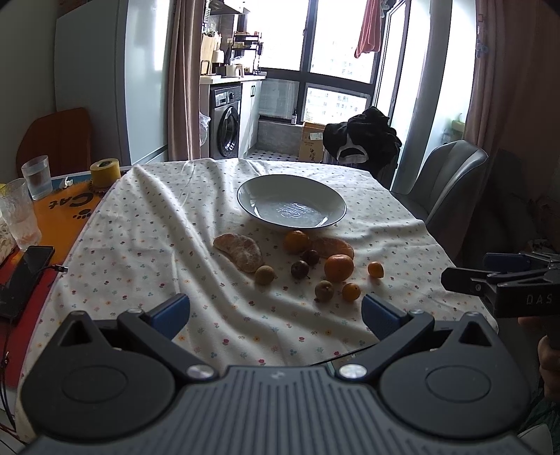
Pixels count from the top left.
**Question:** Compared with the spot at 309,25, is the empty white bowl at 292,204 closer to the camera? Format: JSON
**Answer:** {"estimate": true}

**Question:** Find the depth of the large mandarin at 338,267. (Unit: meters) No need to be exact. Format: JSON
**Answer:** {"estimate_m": 0.36}

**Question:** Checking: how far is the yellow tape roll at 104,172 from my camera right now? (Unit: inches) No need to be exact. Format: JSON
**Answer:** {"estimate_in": 21}

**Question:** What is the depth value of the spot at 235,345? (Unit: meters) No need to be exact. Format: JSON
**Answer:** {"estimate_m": 0.27}

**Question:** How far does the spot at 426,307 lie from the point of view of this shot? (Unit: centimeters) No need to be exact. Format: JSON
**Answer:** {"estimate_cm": 34}

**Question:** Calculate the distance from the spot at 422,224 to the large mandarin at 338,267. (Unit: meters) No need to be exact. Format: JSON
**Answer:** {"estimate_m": 0.30}

